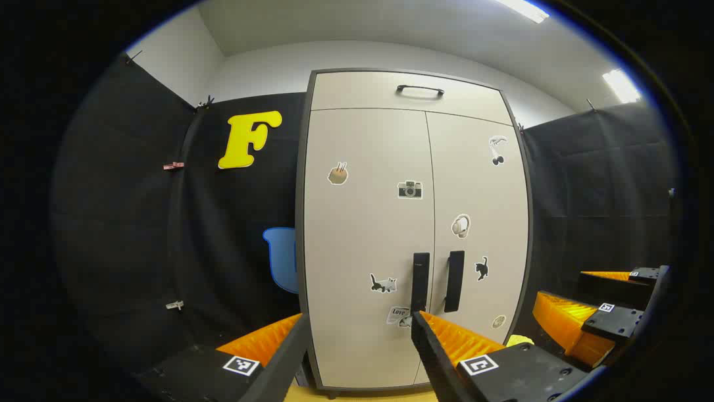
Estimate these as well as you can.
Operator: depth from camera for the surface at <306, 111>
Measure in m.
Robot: From the viewpoint of this photo, the surface at <306, 111> is 0.429 m away.
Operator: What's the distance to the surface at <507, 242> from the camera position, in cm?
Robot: The distance between the lens and the surface at <507, 242> is 39.0 cm.
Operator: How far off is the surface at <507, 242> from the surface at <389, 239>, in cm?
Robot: Taking depth into account, the surface at <389, 239> and the surface at <507, 242> are 28.2 cm apart.
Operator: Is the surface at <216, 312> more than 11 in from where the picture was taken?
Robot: yes
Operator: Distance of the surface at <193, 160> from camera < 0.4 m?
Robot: no
